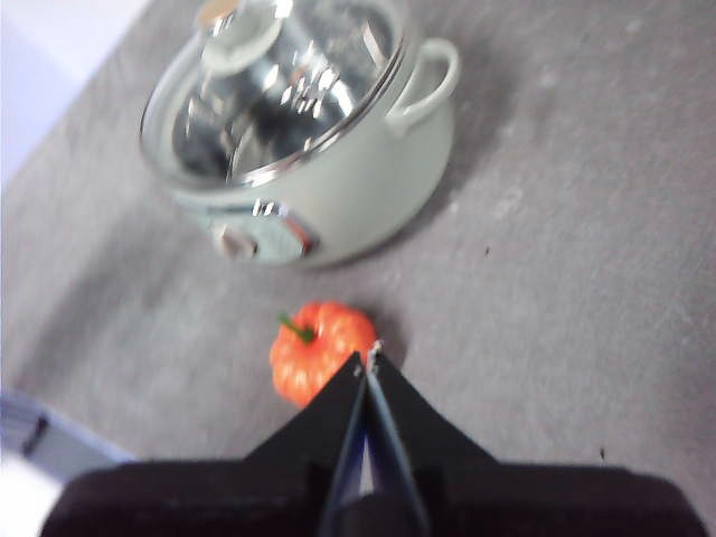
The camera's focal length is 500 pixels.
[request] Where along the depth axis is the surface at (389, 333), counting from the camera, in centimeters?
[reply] roughly 39.9 cm
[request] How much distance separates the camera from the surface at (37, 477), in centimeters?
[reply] roughly 46.5 cm
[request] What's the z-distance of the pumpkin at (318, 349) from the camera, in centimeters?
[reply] roughly 35.7 cm
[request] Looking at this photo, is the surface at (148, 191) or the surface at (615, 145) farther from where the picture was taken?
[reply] the surface at (148, 191)
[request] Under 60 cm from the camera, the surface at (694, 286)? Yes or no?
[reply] yes
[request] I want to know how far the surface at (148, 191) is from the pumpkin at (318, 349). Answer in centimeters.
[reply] roughly 38.6 cm
